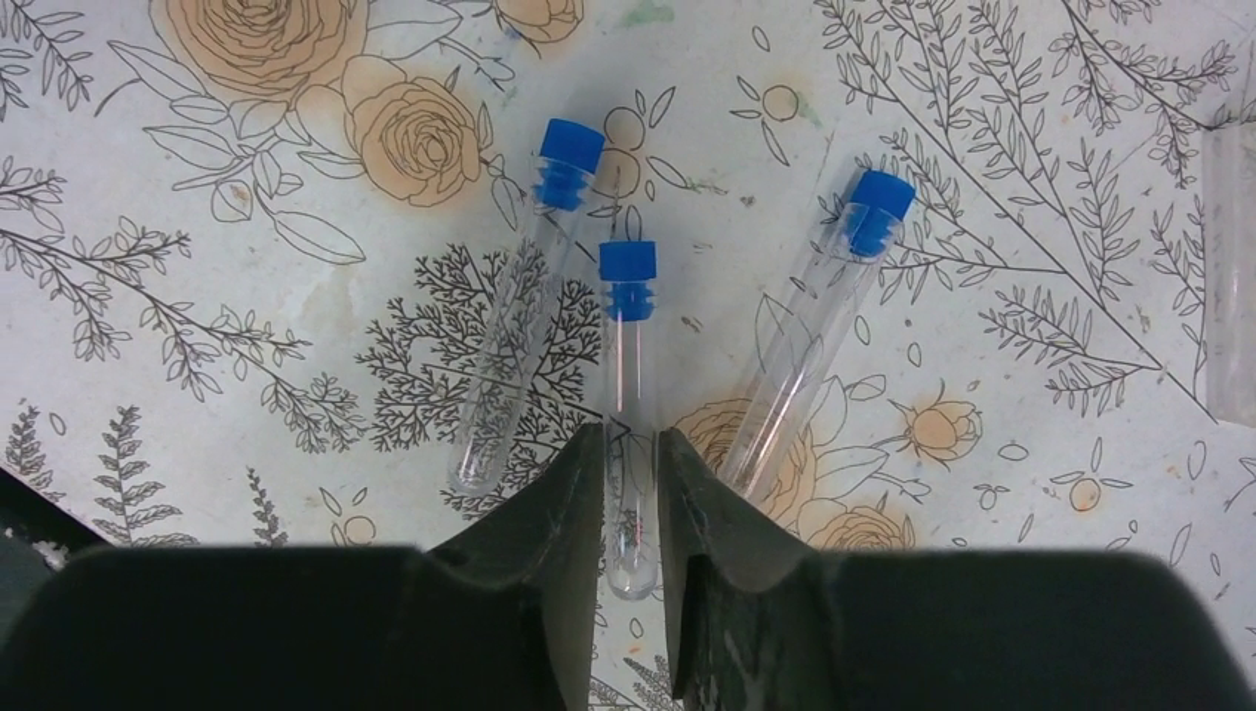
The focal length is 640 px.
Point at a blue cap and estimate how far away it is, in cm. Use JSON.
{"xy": [573, 144], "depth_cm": 13.5}
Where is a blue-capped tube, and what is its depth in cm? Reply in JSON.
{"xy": [529, 282], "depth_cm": 14.6}
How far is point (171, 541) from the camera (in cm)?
14.6
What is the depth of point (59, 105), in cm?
13.0
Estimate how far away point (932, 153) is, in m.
0.15
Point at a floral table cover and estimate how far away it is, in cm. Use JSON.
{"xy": [268, 148], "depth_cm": 13.6}
